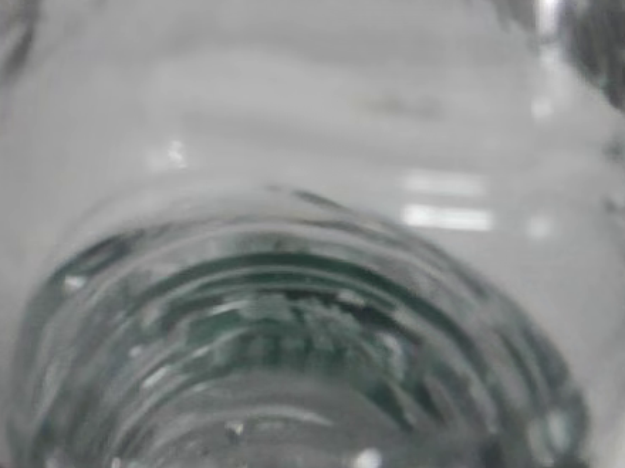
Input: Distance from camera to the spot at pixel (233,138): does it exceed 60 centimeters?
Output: no
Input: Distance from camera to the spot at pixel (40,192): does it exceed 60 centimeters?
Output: no
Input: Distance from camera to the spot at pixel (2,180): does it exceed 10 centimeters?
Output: yes
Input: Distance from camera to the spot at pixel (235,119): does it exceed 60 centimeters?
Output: no
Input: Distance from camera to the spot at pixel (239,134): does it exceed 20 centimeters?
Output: yes
